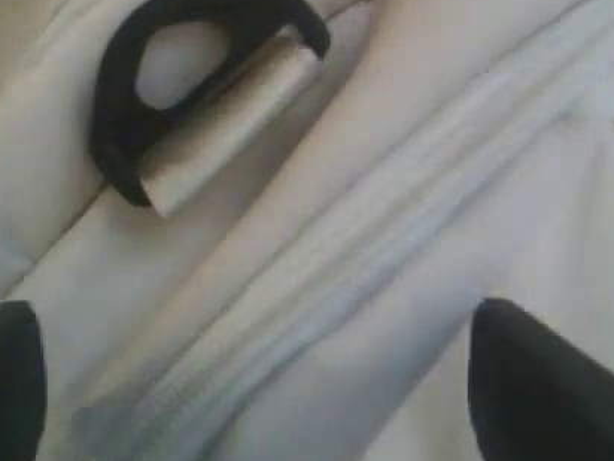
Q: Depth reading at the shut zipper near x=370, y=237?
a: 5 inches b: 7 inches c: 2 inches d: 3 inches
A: a
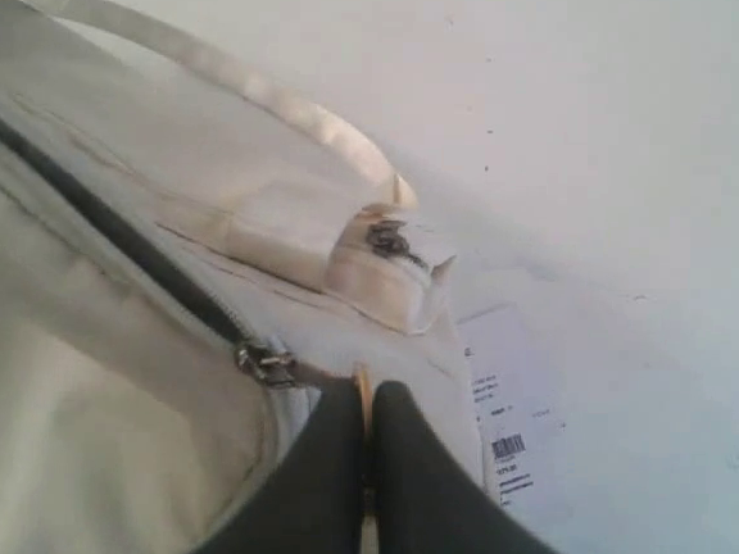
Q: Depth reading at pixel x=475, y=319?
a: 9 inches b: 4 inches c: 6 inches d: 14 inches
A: d
